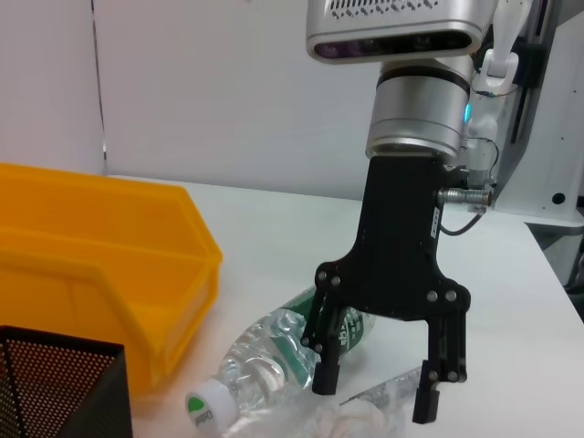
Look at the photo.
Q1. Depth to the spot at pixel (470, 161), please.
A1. The depth is 1.871 m.

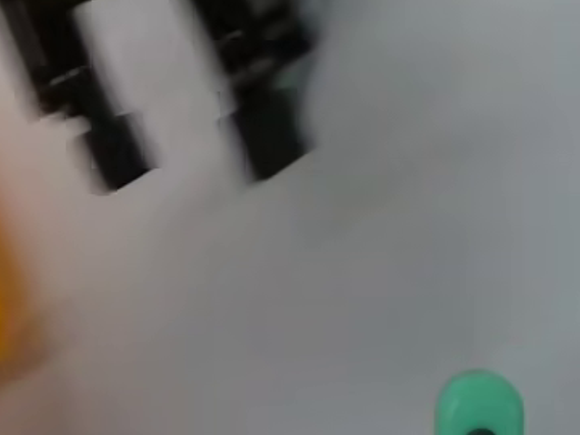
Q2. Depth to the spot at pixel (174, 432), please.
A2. The depth is 0.339 m.

